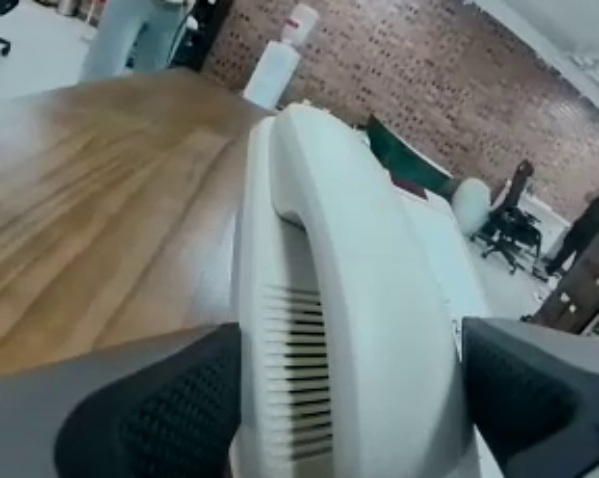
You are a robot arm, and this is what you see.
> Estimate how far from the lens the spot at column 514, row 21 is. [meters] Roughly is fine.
2.4 m
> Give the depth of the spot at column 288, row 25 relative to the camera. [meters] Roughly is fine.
2.4 m
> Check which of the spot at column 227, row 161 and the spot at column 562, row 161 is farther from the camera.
The spot at column 562, row 161
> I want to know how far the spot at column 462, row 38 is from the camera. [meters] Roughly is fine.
2.6 m
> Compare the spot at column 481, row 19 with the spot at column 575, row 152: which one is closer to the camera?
The spot at column 481, row 19
